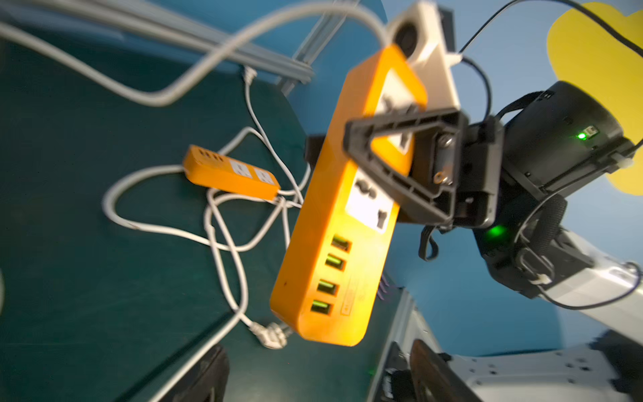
[request] Seen from the wrist camera, if a straight sideways move brings the gripper against the plug at pixel (271, 333), which side of the plug at pixel (271, 333), right or left, stays untouched?
(a) right
(b) left
[reply] b
[request] If rows were numbered upward starting from the bottom edge, which of the orange power strip at pixel (347, 244) or the plug at pixel (271, 333) would be in a lower-numbered row?
(a) the orange power strip
(b) the plug
[reply] b
